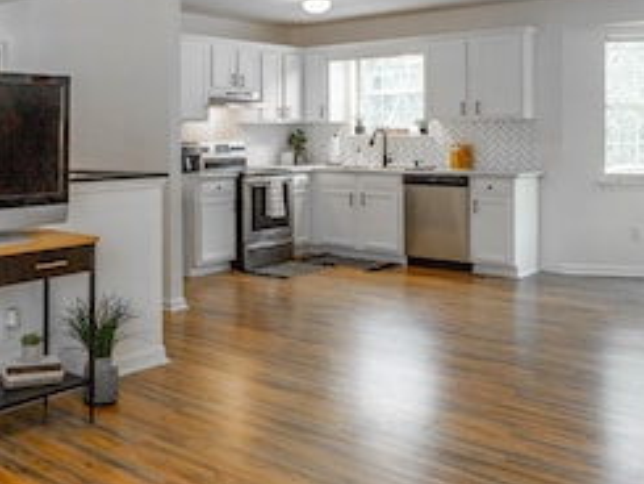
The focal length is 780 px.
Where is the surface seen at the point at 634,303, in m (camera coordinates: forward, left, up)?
(6.70, -2.32, -0.44)

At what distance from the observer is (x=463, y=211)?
786cm

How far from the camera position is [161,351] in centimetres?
460

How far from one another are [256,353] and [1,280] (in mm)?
2003

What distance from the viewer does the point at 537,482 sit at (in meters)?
3.31

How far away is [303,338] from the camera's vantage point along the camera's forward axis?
17.4 ft

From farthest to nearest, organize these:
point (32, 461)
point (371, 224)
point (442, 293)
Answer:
point (371, 224) → point (442, 293) → point (32, 461)

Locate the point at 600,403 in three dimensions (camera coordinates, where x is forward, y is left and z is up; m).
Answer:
(4.30, -1.32, -0.78)

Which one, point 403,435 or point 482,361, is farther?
point 482,361

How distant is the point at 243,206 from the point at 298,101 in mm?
1839

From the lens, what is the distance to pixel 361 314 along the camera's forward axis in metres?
6.01

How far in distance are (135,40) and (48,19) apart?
3.86 feet

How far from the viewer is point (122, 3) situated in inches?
231

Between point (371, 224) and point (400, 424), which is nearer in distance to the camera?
point (400, 424)

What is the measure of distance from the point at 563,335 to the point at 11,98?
393 centimetres

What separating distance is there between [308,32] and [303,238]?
96.1 inches

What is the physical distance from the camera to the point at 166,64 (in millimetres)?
5643

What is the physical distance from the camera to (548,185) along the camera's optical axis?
806cm

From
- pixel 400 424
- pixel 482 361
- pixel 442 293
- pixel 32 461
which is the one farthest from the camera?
pixel 442 293

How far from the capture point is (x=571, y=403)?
428 centimetres

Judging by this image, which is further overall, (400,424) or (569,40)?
(569,40)

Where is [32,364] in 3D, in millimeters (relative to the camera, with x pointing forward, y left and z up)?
(3594, 1384, -585)

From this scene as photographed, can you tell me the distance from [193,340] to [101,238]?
1205mm
